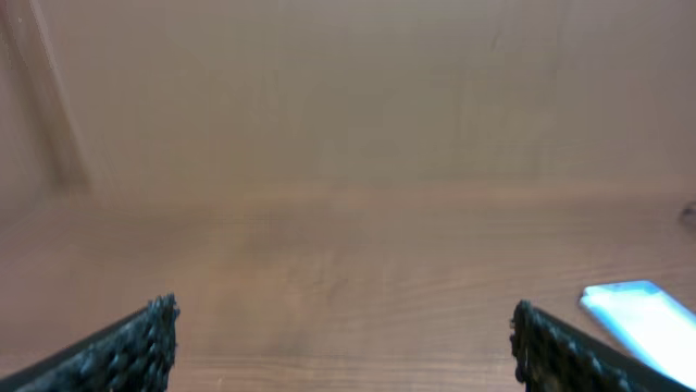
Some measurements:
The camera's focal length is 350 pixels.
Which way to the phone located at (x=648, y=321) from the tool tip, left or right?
Going by the photo, right.
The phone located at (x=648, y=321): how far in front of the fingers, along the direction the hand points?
161mm forward.
